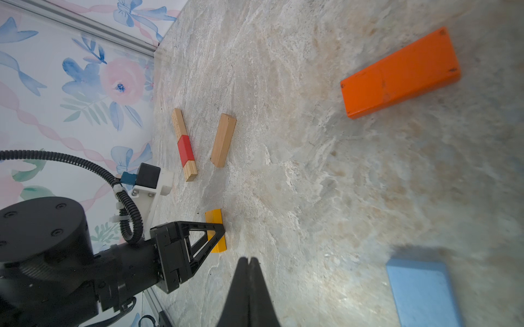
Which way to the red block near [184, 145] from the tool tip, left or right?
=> Left.
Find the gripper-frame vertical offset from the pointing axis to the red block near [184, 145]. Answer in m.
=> Down by 0.051 m.
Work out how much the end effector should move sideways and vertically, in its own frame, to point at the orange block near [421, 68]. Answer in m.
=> Right by 0.108 m, up by 0.086 m.
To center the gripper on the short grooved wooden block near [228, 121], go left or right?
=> Left.
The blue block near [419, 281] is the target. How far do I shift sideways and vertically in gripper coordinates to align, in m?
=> Right by 0.105 m, down by 0.025 m.
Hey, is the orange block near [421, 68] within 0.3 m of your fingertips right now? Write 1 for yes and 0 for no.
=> 1
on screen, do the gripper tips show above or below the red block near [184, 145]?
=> Below.
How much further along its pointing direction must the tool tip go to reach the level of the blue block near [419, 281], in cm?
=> 1.0 cm.
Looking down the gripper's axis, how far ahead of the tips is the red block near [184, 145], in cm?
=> 29.1 cm.
